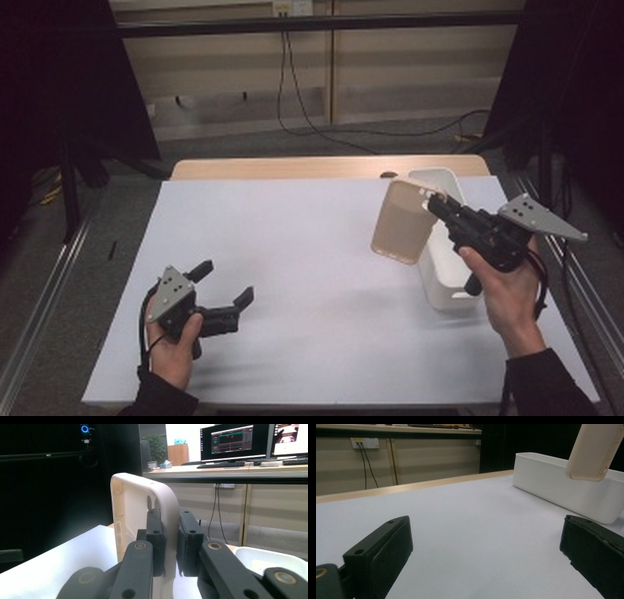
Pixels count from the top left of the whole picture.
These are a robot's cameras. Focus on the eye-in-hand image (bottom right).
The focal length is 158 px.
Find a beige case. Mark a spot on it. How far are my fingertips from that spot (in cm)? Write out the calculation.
Where the fingertips would meet: pixel (483, 522), depth ≈ 11.4 cm
Beige case: pixel (595, 449), depth ≈ 26.2 cm
Ahead = object depth - fingertip depth = 26.2 - 11.4 = 14.8 cm
Right of the fingertips ≈ 20.0 cm
Down from the fingertips ≈ -11.2 cm
Straight-line distance = sqrt(ahead^2 + right^2 + down^2) = sqrt(14.8^2 + 20.0^2 + (-11.2)^2) = 27.3 cm
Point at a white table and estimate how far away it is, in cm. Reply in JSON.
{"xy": [468, 519], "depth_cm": 31.2}
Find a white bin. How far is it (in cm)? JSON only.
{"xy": [562, 490], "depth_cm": 37.2}
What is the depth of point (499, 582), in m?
0.197
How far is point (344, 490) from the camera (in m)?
1.221
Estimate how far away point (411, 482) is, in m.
1.536
